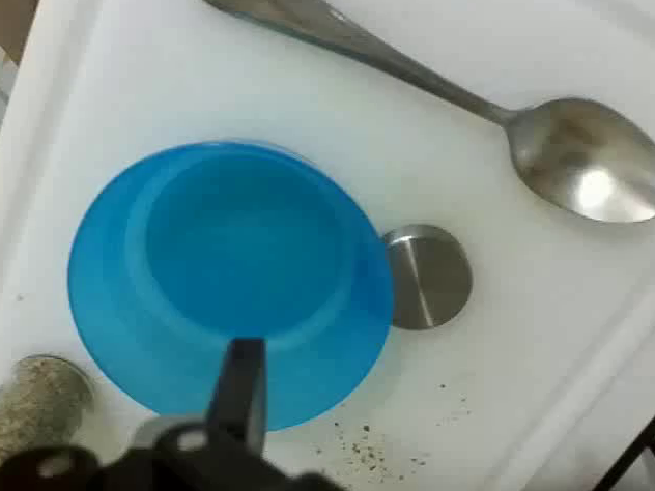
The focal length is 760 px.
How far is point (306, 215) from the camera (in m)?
0.312
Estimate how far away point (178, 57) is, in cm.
28.6
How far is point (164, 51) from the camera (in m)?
0.285
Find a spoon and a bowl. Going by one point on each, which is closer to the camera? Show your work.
Spoon: at (588, 162), depth ≈ 27.9 cm
Bowl: at (228, 247), depth ≈ 32.0 cm
Depths: 27.9 < 32.0
Closer: spoon
